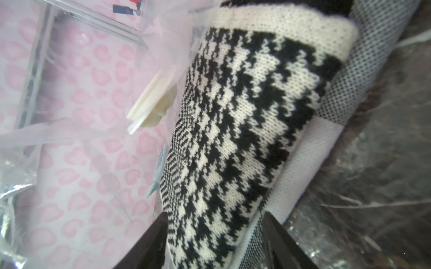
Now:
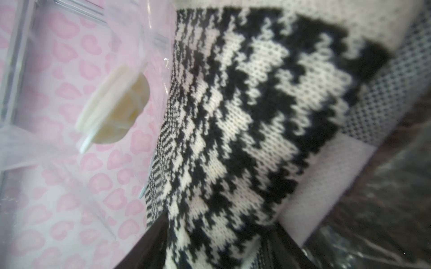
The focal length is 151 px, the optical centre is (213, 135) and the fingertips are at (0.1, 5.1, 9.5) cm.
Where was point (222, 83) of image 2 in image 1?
[233, 83]
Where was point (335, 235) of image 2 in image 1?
[319, 196]
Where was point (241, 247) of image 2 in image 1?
[248, 207]
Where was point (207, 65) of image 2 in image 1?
[221, 70]
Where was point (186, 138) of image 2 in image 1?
[202, 129]
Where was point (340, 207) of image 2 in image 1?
[322, 174]
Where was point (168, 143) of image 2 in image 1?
[184, 136]
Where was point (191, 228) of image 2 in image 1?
[208, 197]
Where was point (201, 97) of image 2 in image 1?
[215, 95]
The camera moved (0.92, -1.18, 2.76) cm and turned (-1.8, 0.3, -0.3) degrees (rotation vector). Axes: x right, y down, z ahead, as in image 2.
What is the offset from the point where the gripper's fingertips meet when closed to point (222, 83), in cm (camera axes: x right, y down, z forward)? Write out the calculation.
Match in image 1: (233, 83)
Lens distortion: small, but non-square pixels can throw off triangulation
Depth ≈ 7.8 cm
Right of the camera ≈ 0.5 cm
Down from the camera ≈ -2.5 cm
From the fingertips = (right, down, depth) - fingertips = (0.5, -2.5, 7.8) - (0.1, 5.1, 9.5) = (0.4, -7.6, -1.7) cm
Between the fingers? no
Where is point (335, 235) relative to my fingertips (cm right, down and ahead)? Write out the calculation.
Match in image 1: (319, 196)
Lens distortion: small
Corrected for the turn = (319, 196) rotated by (1.8, -0.3, 0.3) degrees = (316, 191)
Shift in y = 191 - 235 = -44 px
Pixels from centre = 191 - 135 = 56 px
Depth = (focal length · move down - pixels from centre · move ahead) / shift = (151 · (-1.18) - 56 · 2.76) / (-44) = (-178.18 - 154.56) / (-44) = -332.74 / (-44) = 7.6 cm
Right of the camera ≈ 6.1 cm
Down from the camera ≈ 4.7 cm
From the fingertips = (right, down, depth) - fingertips = (6.1, 4.7, 7.6) - (0.1, 5.1, 9.5) = (6.0, -0.4, -1.9) cm
Between the fingers? no
